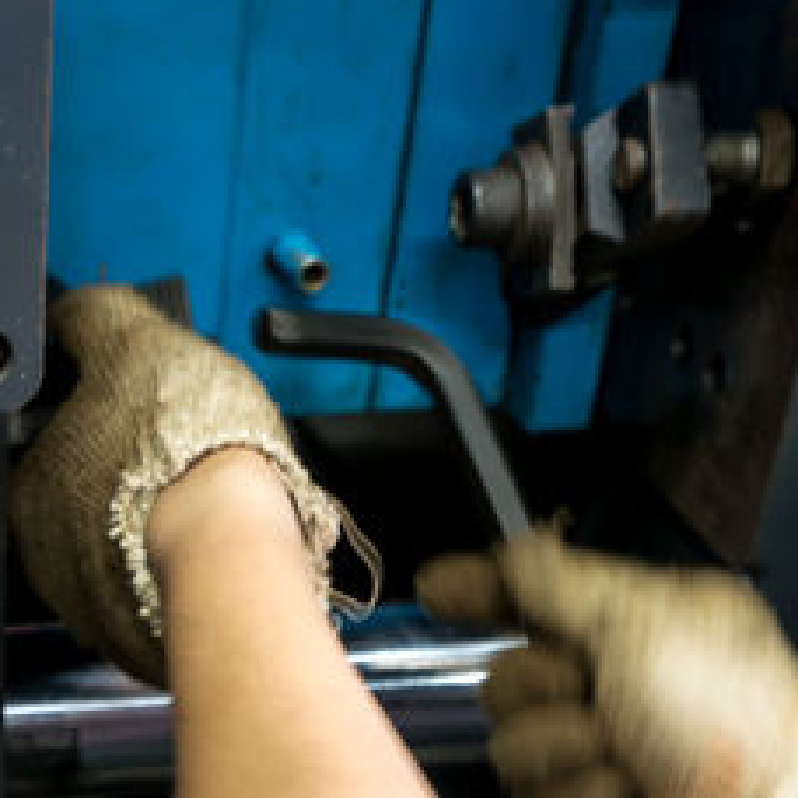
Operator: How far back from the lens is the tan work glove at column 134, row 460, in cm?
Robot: 72.6 cm
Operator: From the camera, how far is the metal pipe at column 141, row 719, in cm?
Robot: 84.3 cm
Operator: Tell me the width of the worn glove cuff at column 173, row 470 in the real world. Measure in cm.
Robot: 8.7 cm
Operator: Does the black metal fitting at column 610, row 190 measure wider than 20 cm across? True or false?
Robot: False
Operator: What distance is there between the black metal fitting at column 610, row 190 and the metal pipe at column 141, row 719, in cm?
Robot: 36.0 cm
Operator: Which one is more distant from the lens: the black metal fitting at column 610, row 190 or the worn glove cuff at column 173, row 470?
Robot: The black metal fitting
